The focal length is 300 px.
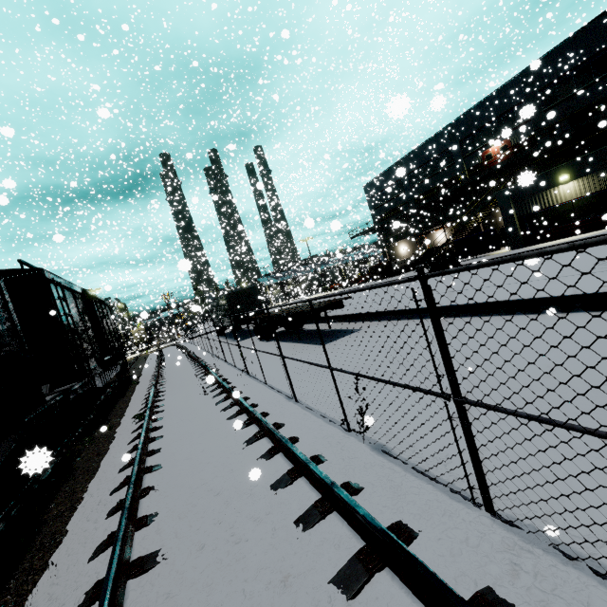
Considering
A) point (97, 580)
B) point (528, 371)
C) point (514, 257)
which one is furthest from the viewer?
point (528, 371)

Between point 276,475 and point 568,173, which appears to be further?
point 568,173

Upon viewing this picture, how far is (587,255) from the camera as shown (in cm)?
1373

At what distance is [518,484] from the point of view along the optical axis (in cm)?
276

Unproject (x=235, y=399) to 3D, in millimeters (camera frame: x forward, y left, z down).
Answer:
(7328, 1637, 2324)

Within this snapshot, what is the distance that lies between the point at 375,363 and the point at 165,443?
542 cm

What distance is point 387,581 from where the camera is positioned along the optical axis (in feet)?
7.15

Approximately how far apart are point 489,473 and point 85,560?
4.50 m

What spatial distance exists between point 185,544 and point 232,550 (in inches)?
24.6

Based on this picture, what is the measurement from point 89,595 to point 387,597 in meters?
2.78

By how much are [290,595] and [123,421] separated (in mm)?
8939

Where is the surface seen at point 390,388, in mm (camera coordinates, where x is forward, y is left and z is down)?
(5758, -1646, 1610)

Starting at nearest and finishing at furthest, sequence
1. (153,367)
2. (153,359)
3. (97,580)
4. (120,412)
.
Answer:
(97,580), (120,412), (153,367), (153,359)

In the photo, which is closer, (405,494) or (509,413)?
(509,413)

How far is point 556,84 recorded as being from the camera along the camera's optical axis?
84.8 feet

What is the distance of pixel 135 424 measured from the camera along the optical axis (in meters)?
8.26

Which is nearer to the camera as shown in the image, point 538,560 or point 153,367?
point 538,560

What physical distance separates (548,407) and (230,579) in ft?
13.4

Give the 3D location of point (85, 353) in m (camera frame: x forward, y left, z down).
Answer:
(10.30, 7.38, 1.69)

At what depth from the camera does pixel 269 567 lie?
2596 millimetres

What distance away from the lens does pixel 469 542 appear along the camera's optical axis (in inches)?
88.9

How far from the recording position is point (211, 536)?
124 inches

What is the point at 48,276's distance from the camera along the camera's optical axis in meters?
9.05
